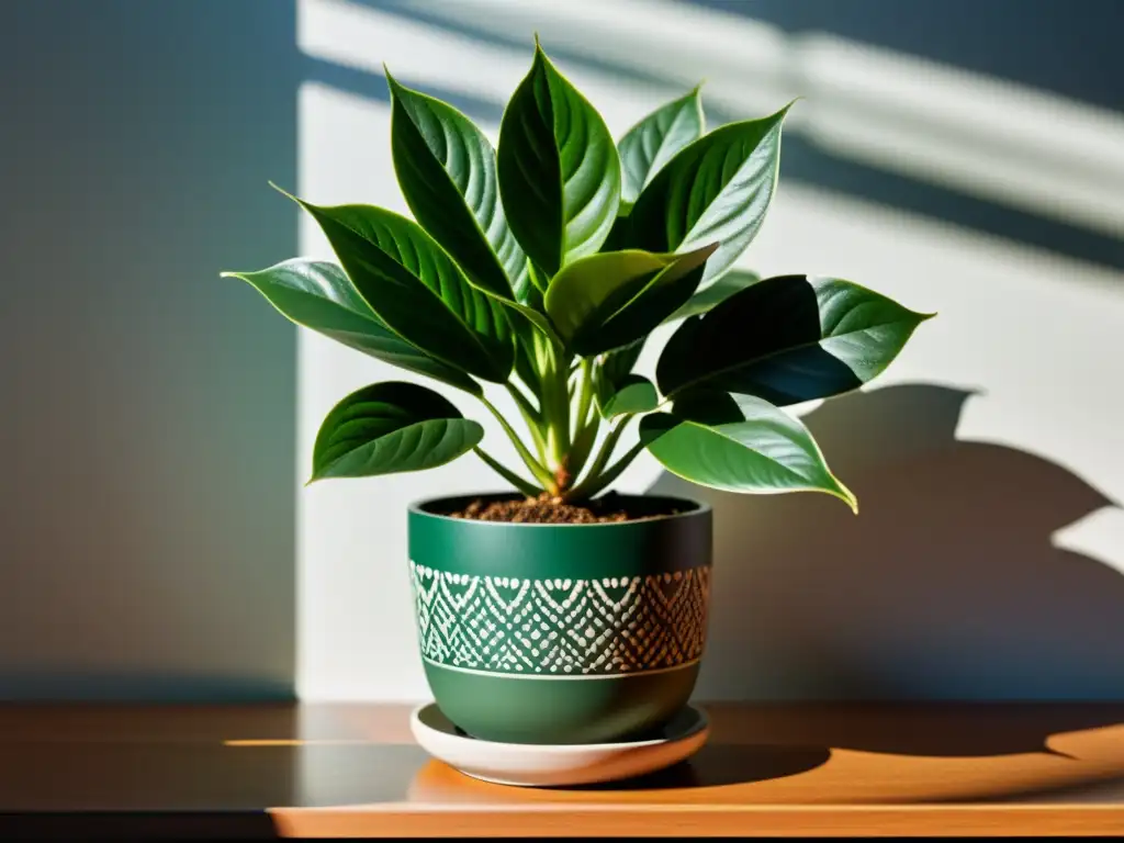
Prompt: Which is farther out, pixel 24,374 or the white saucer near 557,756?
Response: pixel 24,374

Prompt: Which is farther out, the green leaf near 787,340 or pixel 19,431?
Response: pixel 19,431

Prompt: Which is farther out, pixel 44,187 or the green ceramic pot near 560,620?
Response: pixel 44,187

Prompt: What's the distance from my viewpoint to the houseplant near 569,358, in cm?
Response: 87.9 centimetres

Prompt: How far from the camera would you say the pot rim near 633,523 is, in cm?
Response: 85.5 centimetres

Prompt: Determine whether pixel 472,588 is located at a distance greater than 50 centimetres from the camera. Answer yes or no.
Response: yes

